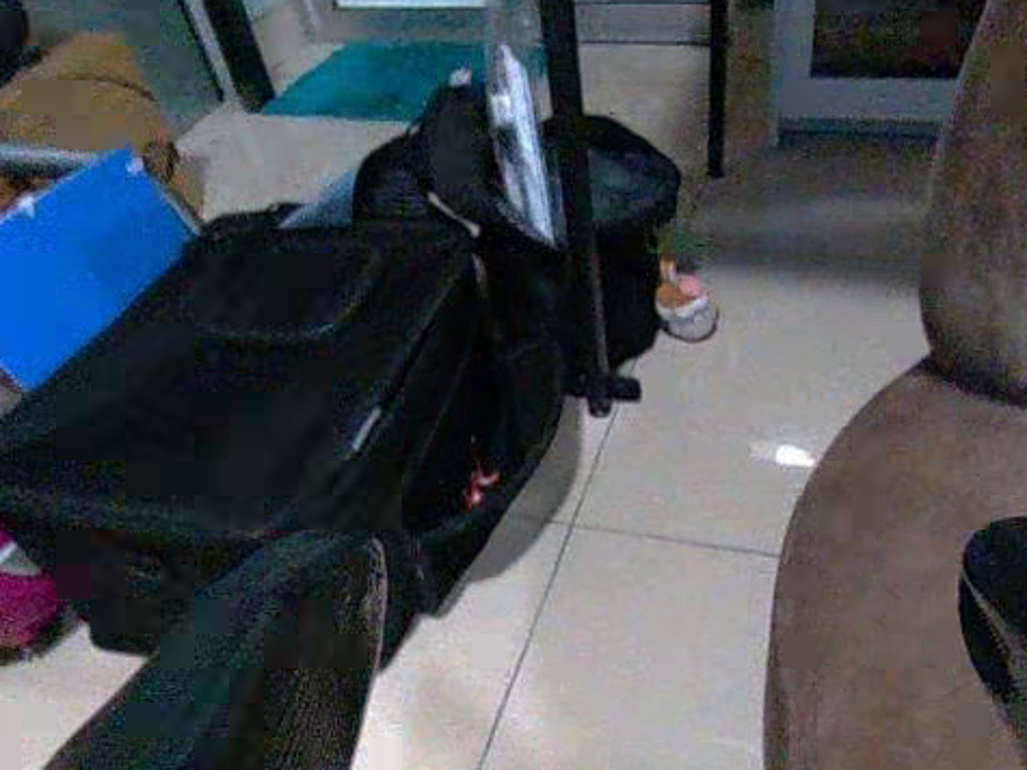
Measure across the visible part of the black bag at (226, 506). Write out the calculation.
True span ≈ 52.4 cm
Edges: (91, 626), (476, 285)
Span in pixels = √((476 - 91)² + (626 - 285)²) = 514 px
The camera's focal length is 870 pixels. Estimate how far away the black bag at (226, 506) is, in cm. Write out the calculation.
Distance = focal length · true span / span in pixels = 870 · 52.4 / 514 = 88.7 cm
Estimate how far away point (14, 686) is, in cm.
90.6
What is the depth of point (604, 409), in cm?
106.9
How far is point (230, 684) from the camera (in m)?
0.065
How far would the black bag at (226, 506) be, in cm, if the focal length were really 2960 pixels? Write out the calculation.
Distance = focal length · true span / span in pixels = 2960 · 52.4 / 514 = 301.8 cm
